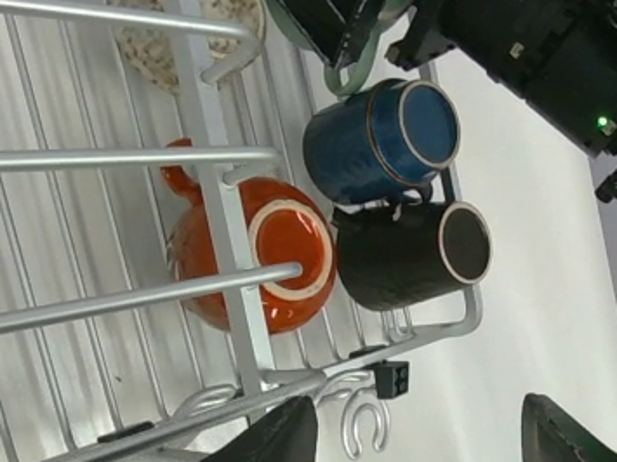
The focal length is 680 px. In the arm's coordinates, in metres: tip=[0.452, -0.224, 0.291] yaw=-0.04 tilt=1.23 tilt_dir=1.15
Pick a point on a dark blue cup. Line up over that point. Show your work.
Dark blue cup: at (378, 146)
Going straight down, the gripper lands at: (29, 439)
Error right in the image: about 0.133 m
Error up in the image: about 0.163 m
Image right, in the arm's axes = (cos(yaw), sin(yaw)) = (cos(-0.04), sin(-0.04)) = (0.999, -0.040)
Image up, in the arm's axes = (-sin(yaw), cos(yaw)) = (0.040, 0.999)
Move = error right * image right + error up * image up = 0.133 * (0.999, -0.040) + 0.163 * (0.040, 0.999) = (0.139, 0.158) m
New position = tip + move = (0.452, -0.224) + (0.139, 0.158) = (0.591, -0.066) m
Length of the move = sqrt(0.139^2 + 0.158^2) = 0.210 m
Lined up before the move (within 0.02 m)? 0.210 >= 0.02, so no
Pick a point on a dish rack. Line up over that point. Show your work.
Dish rack: at (26, 355)
Going straight down, the gripper lands at: (29, 439)
Error right in the image: about -0.007 m
Error up in the image: about 0.041 m
Image right, in the arm's axes = (cos(yaw), sin(yaw)) = (cos(-0.04), sin(-0.04)) = (0.999, -0.040)
Image up, in the arm's axes = (-sin(yaw), cos(yaw)) = (0.040, 0.999)
Move = error right * image right + error up * image up = -0.007 * (0.999, -0.040) + 0.041 * (0.040, 0.999) = (-0.005, 0.041) m
New position = tip + move = (0.452, -0.224) + (-0.005, 0.041) = (0.447, -0.183) m
Length of the move = sqrt((-0.005)^2 + 0.041^2) = 0.041 m
Lined up before the move (within 0.02 m)? 0.041 >= 0.02, so no
